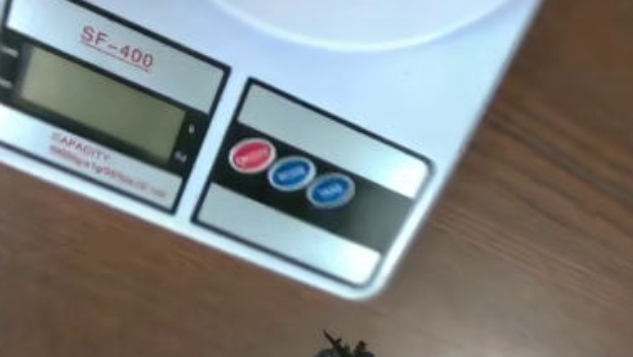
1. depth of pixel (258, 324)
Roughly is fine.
roughly 22 centimeters
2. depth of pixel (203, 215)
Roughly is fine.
roughly 19 centimeters
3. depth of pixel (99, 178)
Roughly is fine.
roughly 19 centimeters
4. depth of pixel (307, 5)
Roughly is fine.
roughly 16 centimeters
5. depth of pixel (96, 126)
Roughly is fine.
roughly 18 centimeters
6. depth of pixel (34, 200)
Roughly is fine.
roughly 21 centimeters
